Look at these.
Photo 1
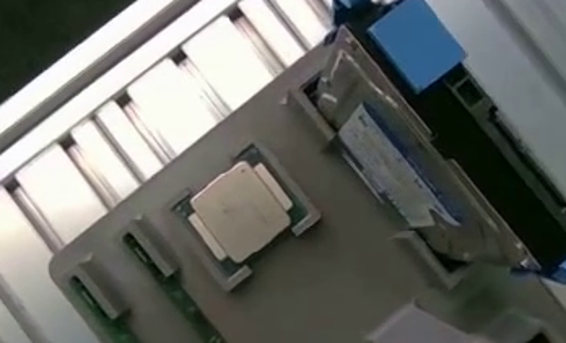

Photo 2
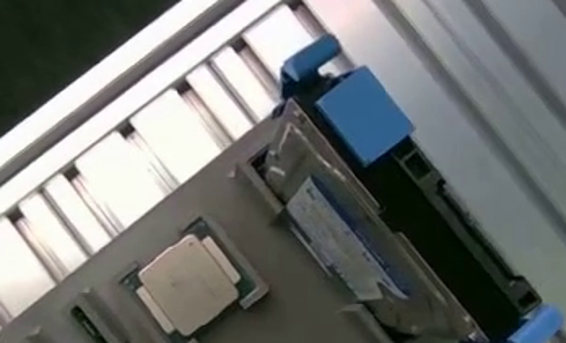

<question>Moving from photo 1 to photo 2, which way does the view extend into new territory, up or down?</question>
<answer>Up.</answer>
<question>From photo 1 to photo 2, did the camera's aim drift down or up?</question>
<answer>Up.</answer>
